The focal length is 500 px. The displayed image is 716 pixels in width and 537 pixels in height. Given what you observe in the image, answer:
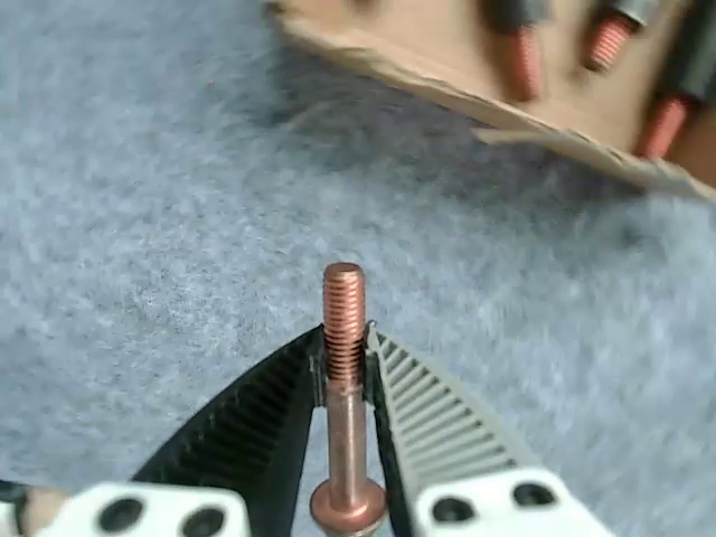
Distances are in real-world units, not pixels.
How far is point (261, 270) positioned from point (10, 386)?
0.322 feet

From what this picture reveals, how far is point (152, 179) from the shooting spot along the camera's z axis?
17.2cm

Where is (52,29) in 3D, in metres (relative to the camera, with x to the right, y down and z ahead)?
(-0.096, -0.076, 0.158)

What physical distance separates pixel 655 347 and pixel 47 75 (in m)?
0.25

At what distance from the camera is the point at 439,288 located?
0.20m

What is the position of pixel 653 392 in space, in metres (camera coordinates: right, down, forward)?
(0.128, 0.053, 0.220)

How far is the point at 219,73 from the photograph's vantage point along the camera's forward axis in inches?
6.60

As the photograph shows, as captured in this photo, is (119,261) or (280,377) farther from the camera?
(119,261)

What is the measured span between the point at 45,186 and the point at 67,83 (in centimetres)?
3.4

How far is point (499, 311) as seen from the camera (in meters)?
0.20

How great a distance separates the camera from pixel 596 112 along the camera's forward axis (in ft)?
0.61

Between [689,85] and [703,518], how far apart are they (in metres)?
0.20

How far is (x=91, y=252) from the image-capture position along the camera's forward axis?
0.571ft

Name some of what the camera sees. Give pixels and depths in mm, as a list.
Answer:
- copper bolt [342,382]: 122 mm

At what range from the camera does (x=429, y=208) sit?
187 mm

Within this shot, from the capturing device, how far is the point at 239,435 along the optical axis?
9.4cm

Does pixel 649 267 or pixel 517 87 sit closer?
pixel 517 87

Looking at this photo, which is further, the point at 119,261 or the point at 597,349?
the point at 597,349
